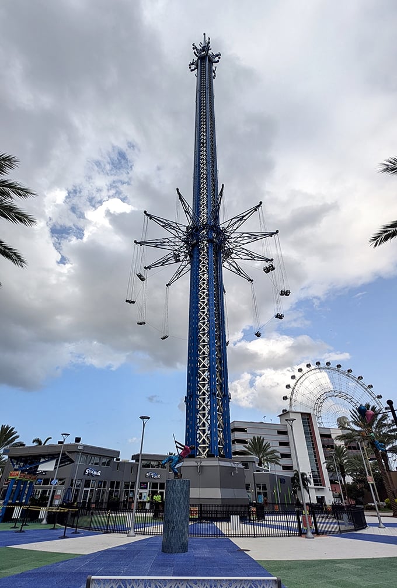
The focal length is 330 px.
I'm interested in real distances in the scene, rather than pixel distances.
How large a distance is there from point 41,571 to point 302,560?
8.68 meters

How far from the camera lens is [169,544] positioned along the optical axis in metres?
12.9

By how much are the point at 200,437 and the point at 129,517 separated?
843 cm

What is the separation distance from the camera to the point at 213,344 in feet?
110

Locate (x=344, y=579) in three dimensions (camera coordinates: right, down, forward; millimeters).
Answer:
(4105, 8045, 9398)

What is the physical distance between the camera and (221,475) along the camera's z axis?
2795cm

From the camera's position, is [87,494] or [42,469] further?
[87,494]

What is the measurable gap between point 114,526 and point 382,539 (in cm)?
1591

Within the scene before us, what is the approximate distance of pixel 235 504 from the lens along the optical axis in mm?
27859

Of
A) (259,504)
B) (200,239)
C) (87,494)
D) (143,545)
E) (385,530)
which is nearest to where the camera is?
(143,545)

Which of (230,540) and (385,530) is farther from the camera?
(385,530)

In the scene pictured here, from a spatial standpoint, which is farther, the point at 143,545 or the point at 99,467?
the point at 99,467

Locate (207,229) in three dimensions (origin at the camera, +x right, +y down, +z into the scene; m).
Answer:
(1.07, -7.56, 39.28)

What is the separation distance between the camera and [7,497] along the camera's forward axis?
85.5 ft

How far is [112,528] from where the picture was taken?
2231cm

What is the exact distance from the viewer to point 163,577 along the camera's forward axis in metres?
4.80

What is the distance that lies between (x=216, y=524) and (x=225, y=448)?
11278mm

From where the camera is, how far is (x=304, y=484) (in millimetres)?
68250

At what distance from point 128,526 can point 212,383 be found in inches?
525

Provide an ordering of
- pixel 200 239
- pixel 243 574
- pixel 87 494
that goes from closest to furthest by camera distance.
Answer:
pixel 243 574
pixel 200 239
pixel 87 494

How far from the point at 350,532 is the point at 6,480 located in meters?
50.9

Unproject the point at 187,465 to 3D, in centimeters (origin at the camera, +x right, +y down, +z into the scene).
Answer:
(-92, 1463, 2842)

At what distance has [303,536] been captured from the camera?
19.1 metres
